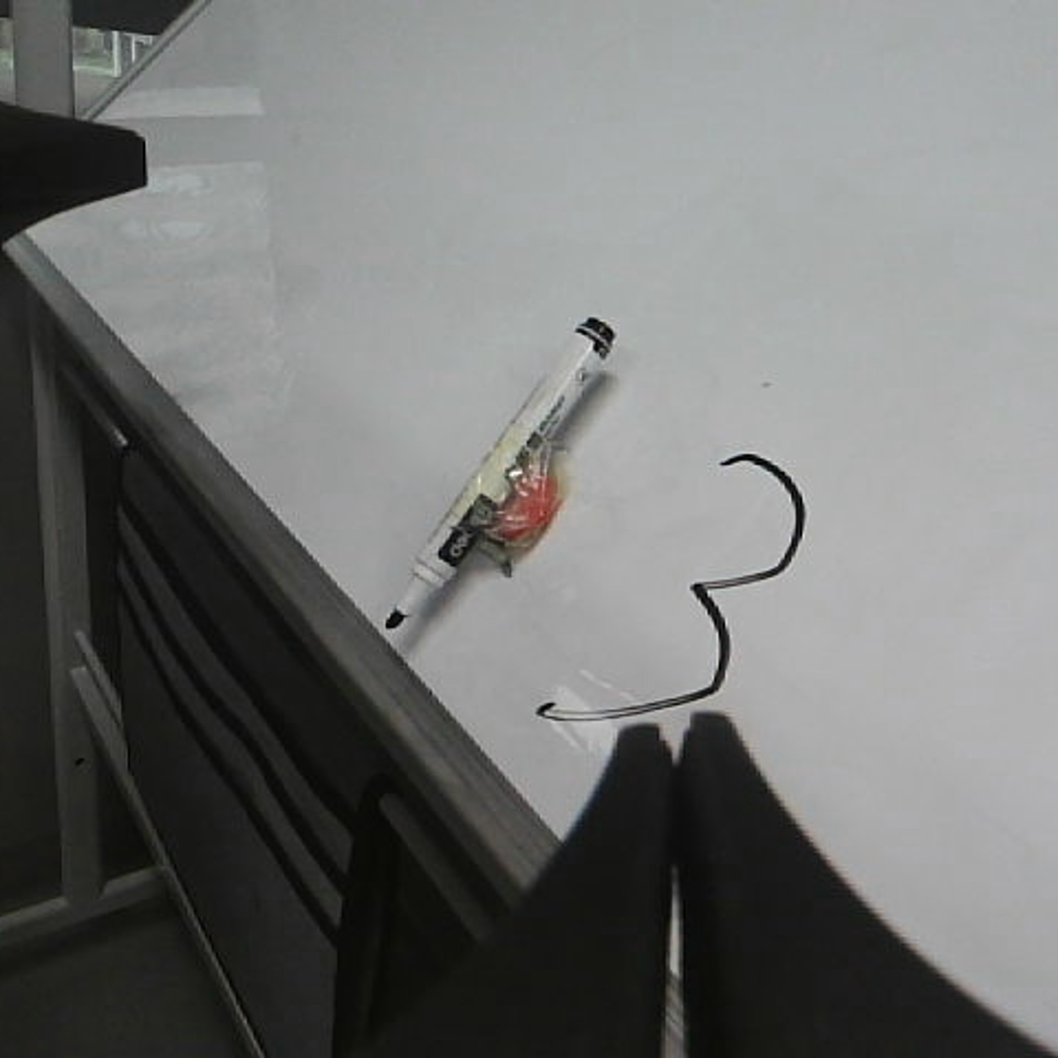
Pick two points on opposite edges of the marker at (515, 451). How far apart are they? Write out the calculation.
True size ≈ 14.1 cm
Endpoints: (389, 629), (606, 324)
Apparent size = √((606 - 389)² + (629 - 324)²) = 374 px
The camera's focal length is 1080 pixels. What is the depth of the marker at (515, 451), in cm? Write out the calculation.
Distance = focal length × true size / apparent size = 1080 × 14.1 / 374 = 40.7 cm
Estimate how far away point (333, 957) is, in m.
0.52
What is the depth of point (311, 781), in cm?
49.0
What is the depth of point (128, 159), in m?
0.44
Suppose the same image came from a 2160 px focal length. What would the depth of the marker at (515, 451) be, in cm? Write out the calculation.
Distance = focal length × true size / apparent size = 2160 × 14.1 / 374 = 81.4 cm
